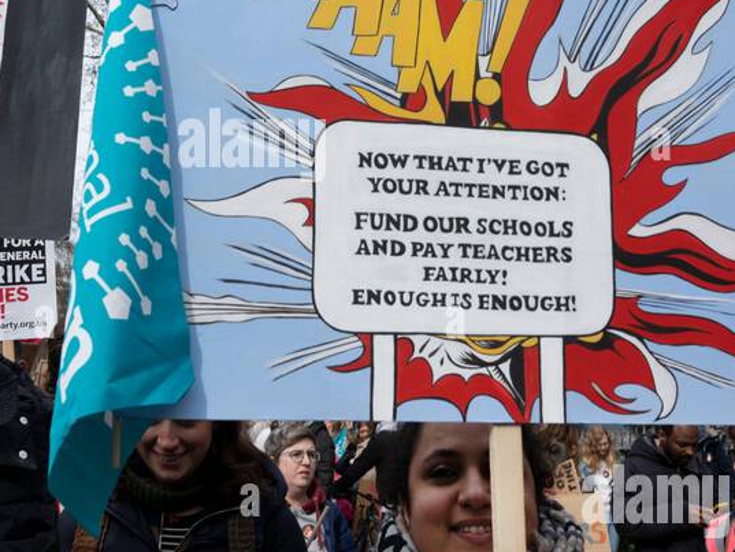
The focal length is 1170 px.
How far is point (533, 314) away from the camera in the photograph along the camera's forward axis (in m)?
2.37

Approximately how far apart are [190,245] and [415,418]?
0.54m

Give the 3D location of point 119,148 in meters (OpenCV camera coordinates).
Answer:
(-0.46, -0.24, 2.14)

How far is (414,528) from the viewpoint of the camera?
8.01 ft

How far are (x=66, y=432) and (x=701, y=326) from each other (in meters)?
1.31

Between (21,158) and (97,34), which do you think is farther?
(97,34)

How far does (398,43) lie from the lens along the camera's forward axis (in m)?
2.36

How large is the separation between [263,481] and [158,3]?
1.62 metres

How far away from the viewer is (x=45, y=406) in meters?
2.61

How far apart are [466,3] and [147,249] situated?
844 millimetres

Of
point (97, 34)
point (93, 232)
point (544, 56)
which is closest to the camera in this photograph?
point (93, 232)

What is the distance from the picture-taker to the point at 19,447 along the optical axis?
7.33 feet

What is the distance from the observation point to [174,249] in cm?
220

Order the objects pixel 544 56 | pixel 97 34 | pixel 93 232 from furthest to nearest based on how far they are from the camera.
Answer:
pixel 97 34, pixel 544 56, pixel 93 232

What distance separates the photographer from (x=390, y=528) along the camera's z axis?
8.04ft

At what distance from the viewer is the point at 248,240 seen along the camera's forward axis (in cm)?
225

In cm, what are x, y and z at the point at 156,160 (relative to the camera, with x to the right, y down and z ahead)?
(-40, -22, 219)

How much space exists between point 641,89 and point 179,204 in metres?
1.01

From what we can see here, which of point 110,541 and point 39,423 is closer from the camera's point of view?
point 39,423

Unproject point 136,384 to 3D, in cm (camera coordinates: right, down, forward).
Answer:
(-42, 19, 208)

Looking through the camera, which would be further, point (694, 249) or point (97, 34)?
point (97, 34)

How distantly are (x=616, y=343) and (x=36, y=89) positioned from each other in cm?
129

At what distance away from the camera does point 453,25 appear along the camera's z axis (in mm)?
2402
